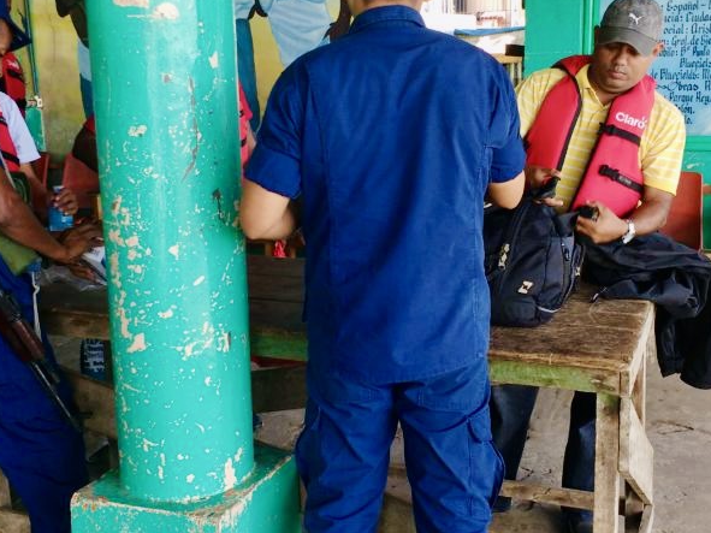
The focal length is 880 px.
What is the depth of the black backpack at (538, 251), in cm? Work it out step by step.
Edges: (532, 192), (532, 327)
True span ≈ 34.5 cm
Apparent span = 327 − 192 = 135 px
Distance from the camera = focal length × true span ÷ apparent span = 880 × 34.5 ÷ 135 = 224.9 cm
